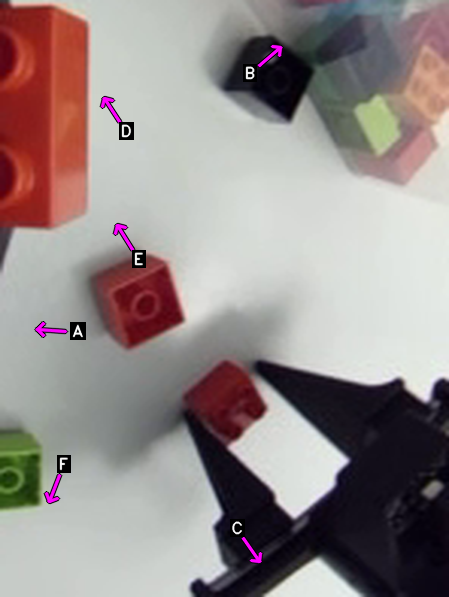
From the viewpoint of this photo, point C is 29.4 cm away.
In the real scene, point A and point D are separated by 10.9 cm, point to point.
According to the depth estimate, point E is 31.2 cm from the camera.
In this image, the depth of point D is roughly 29.2 cm.
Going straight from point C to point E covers 16.7 cm.
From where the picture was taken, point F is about 33.2 cm away.
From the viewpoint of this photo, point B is 31.0 cm away.
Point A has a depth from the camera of 30.4 cm.
